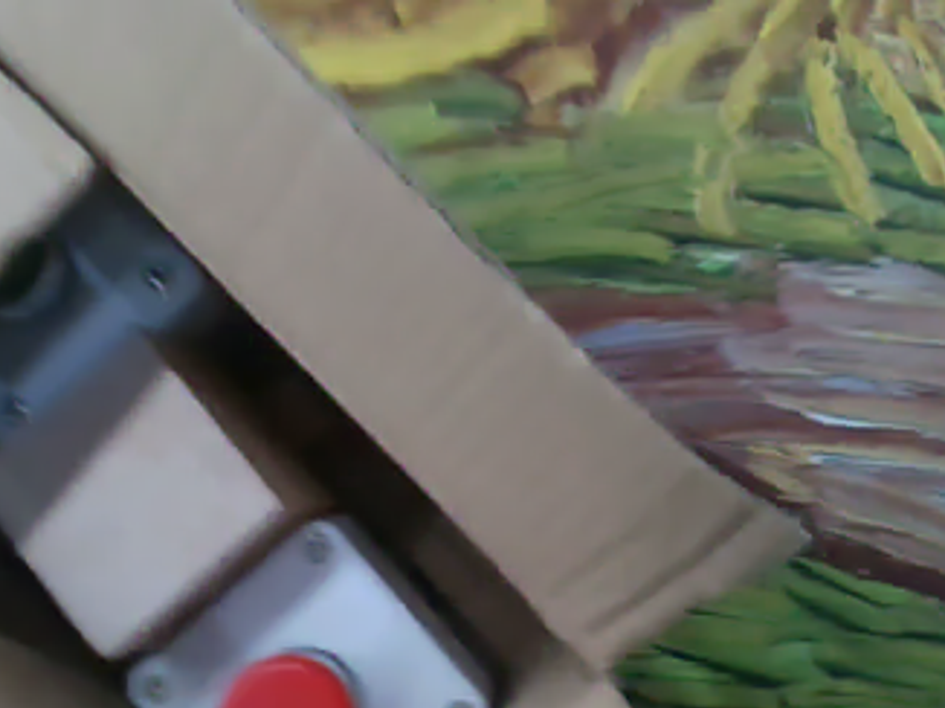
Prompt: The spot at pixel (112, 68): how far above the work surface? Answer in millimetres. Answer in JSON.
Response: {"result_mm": 155}

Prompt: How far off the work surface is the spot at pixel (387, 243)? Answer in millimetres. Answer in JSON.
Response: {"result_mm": 163}

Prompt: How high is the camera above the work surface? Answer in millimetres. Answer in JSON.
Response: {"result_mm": 411}

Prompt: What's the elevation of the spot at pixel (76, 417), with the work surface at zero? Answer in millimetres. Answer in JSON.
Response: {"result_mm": 107}

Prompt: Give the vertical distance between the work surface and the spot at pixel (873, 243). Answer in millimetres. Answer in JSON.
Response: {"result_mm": 0}

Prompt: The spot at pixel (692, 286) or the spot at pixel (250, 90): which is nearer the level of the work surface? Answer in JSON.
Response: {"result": "spot at pixel (692, 286)"}

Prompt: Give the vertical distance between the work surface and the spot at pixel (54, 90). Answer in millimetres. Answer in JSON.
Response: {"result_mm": 148}

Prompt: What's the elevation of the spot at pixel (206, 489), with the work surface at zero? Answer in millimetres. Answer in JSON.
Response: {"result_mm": 111}

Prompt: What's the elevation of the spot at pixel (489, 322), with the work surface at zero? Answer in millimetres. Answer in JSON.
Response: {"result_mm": 165}

